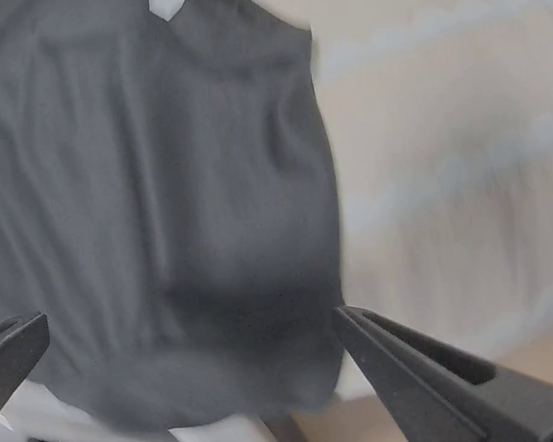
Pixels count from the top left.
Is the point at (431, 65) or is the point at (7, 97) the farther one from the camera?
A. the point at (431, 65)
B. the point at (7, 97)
B
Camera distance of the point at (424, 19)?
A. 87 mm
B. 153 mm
B
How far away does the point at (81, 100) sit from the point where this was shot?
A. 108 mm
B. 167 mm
B
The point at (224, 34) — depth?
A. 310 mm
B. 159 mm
B
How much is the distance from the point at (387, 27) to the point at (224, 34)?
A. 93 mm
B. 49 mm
A
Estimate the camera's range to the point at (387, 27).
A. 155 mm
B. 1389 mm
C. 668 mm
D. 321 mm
A
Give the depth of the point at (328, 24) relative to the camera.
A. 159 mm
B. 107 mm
A
